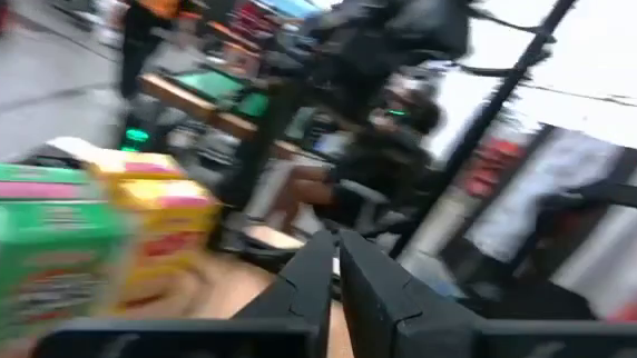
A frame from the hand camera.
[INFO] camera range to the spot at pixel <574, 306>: 2.5 meters.
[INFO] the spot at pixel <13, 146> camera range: 2.1 meters.
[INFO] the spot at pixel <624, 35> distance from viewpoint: 3.6 meters.
